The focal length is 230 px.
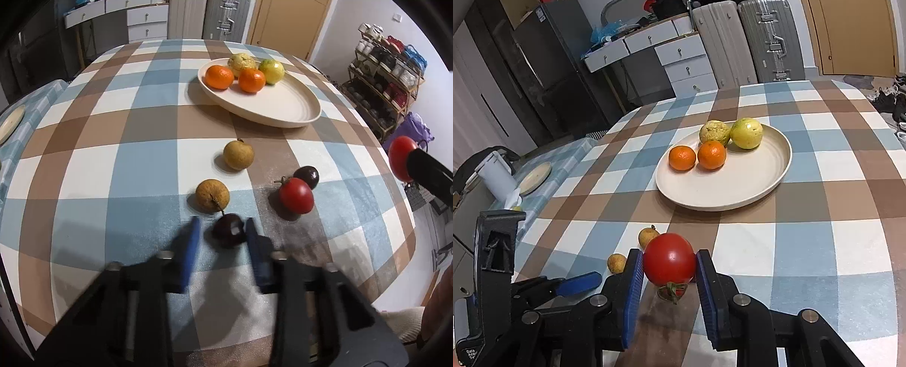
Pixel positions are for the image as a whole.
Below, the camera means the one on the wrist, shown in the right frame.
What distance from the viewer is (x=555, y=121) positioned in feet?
7.704

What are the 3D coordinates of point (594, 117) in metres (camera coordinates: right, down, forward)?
(-0.843, -0.682, 2.146)

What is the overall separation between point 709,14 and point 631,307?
1.804m

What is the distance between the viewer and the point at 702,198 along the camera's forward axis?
1.012 feet

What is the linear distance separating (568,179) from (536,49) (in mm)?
2109

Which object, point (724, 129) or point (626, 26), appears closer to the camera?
point (724, 129)

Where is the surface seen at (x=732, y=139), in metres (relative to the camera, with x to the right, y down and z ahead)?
(0.082, -0.069, 0.346)

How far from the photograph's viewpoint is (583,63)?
5.903 feet

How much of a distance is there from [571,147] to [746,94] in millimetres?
850

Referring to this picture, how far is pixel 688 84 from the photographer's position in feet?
5.697

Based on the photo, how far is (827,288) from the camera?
0.165 metres

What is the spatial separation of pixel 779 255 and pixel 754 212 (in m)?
0.067

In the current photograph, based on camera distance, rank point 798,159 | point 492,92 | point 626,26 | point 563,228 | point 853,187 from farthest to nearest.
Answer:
point 492,92, point 626,26, point 563,228, point 798,159, point 853,187

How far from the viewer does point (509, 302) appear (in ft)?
0.285

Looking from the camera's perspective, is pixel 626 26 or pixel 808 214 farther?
pixel 626 26

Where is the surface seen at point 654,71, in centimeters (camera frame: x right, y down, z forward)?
(-25.3, -119.1, 219.5)

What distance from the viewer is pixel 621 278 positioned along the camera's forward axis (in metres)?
0.090

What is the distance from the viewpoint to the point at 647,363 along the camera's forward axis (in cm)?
16.4

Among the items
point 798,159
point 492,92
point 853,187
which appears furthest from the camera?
point 492,92

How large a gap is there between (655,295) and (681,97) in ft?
1.962

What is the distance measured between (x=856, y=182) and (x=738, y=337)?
0.919ft

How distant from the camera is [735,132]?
1.099ft

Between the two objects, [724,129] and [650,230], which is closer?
[650,230]
